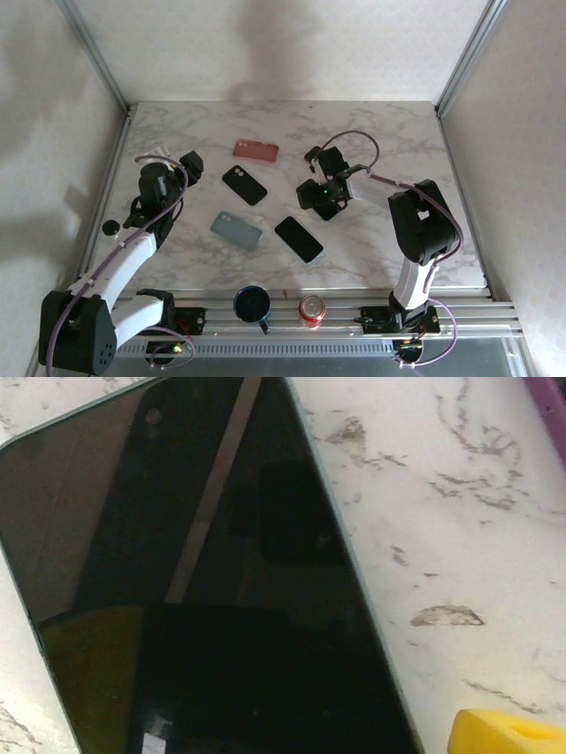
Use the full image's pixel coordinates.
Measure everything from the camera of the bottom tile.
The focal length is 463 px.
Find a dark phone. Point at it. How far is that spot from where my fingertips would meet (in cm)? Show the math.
Where the fingertips would meet: at (223, 731), depth ~ 9.3 cm
Dark phone: at (220, 587), depth ~ 9.8 cm
Forward = object depth - fingertip depth = 9.8 - 9.3 = 0.5 cm
Right of the fingertips ~ 0.0 cm
Down from the fingertips ~ -2.9 cm
Total distance = sqrt(forward**2 + right**2 + down**2) = sqrt(0.5**2 + 0.0**2 + (-2.9)**2) = 2.9 cm
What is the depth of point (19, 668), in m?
0.114
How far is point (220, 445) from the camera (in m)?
0.095
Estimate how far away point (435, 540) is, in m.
0.099
